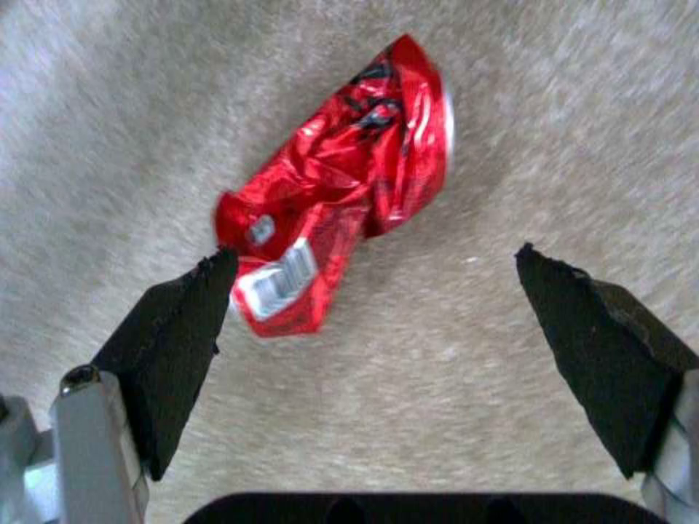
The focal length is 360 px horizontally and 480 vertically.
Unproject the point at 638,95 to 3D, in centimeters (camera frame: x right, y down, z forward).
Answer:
(15.6, -6.8, 19.2)

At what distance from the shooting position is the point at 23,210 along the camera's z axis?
244 mm

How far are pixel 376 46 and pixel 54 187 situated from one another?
0.229 meters

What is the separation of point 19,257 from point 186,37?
0.160m

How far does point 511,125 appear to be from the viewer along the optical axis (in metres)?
0.201

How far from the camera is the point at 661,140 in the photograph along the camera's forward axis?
188 millimetres

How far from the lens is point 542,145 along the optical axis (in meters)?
0.197

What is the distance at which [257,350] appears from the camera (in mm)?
210

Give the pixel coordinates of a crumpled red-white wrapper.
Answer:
(342,174)

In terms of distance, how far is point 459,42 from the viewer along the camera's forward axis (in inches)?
8.26

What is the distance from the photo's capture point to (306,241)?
6.66 inches

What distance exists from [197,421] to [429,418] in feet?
0.447

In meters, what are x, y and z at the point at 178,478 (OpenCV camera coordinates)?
(-0.103, 0.097, 0.211)

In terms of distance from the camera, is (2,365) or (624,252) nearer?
(624,252)

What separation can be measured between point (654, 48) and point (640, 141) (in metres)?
0.040

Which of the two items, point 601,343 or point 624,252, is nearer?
point 601,343

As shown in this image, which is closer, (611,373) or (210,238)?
(611,373)

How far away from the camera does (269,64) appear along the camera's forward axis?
0.743 ft
